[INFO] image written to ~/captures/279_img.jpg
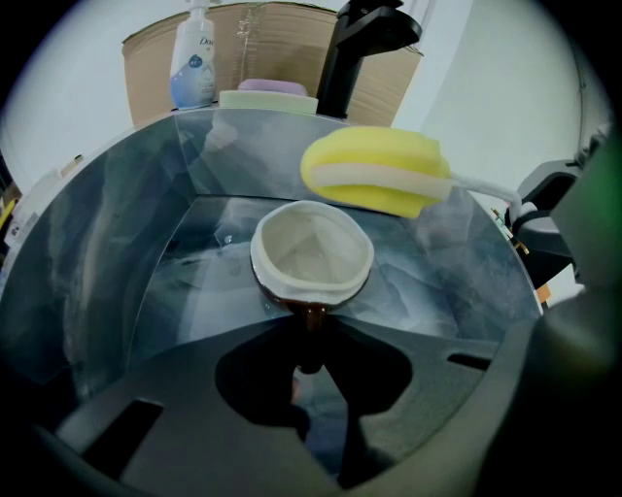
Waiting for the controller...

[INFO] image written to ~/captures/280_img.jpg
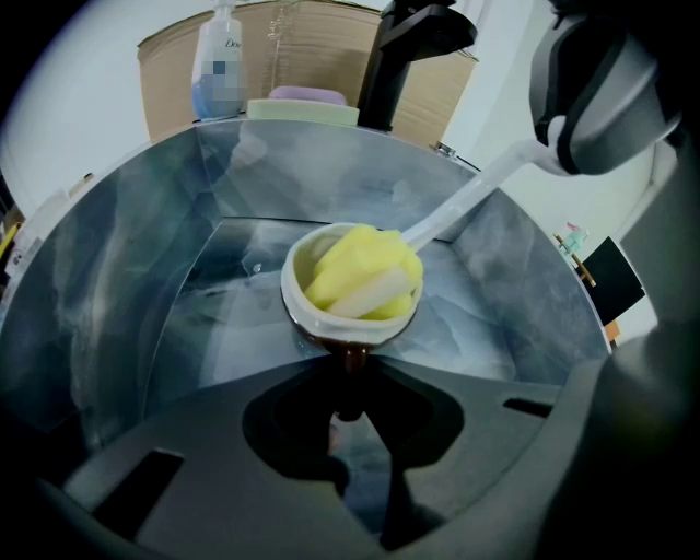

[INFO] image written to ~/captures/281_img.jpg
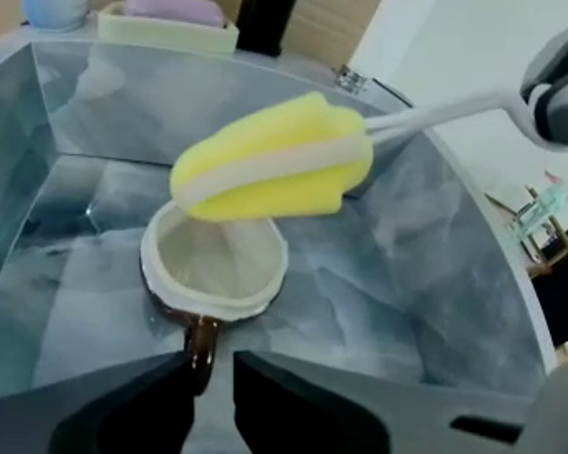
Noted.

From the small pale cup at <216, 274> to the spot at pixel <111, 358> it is 9.8 centimetres.
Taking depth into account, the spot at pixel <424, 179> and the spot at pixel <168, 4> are 31.2 centimetres apart.
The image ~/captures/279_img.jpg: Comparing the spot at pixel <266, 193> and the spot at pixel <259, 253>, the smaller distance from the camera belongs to the spot at pixel <259, 253>.
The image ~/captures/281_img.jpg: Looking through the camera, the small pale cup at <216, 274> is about 16.2 centimetres away.
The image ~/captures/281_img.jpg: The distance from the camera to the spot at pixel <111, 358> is 13.2 centimetres.
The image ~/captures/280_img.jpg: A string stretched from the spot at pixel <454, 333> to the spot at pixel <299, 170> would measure 26.1 centimetres.
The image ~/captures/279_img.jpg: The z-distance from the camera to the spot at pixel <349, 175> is 6.8 centimetres.
